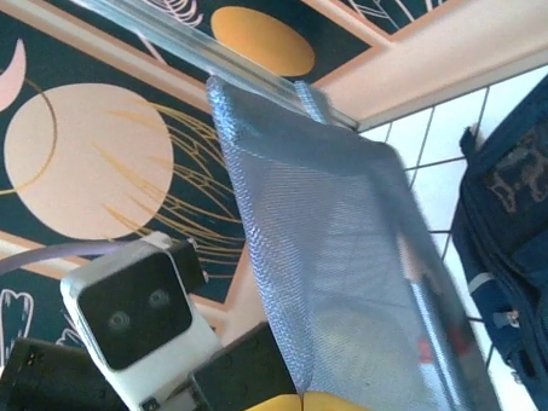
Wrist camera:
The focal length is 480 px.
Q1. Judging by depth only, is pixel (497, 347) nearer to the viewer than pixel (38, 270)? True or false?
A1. True.

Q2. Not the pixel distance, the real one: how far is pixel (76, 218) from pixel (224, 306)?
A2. 11.1 inches.

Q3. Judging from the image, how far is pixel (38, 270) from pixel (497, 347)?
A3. 24.9 inches.

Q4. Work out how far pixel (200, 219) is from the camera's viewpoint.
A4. 33.0 inches.

